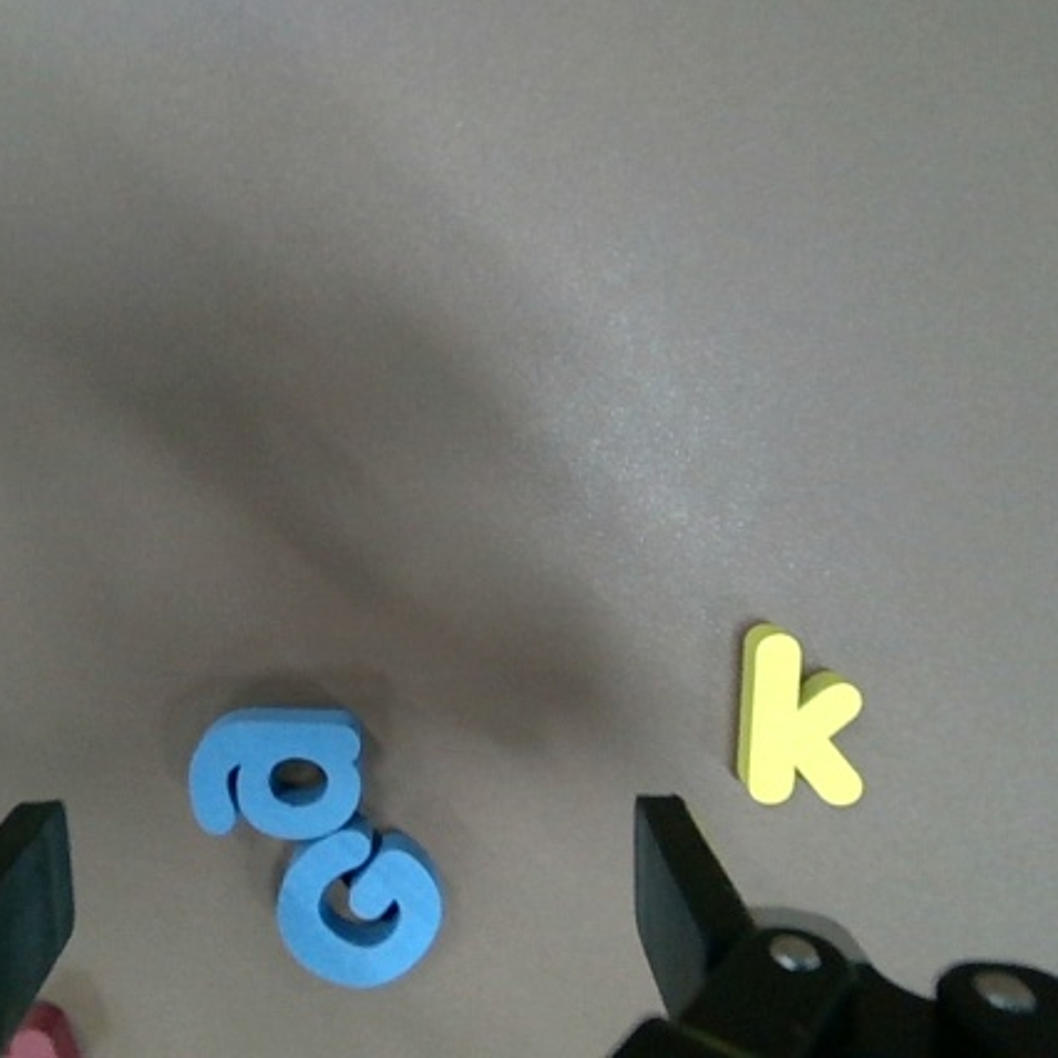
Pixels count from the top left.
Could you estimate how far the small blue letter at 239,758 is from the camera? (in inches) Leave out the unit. 7.2
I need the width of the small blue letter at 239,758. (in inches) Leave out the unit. 1.3
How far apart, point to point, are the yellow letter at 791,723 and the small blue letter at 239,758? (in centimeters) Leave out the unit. 10.5
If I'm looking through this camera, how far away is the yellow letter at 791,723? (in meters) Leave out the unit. 0.181
